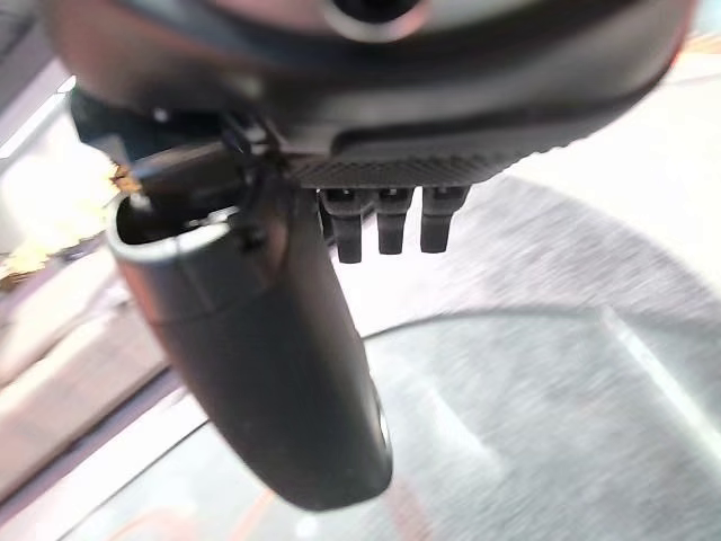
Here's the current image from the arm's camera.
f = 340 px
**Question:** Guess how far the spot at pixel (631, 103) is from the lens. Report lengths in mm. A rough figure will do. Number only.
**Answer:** 49

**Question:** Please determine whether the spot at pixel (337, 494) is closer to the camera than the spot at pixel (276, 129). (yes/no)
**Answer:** No.

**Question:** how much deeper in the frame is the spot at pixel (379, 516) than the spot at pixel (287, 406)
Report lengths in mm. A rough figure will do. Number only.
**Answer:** 66

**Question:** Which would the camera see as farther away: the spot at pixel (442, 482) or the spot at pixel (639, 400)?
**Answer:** spot at pixel (442, 482)

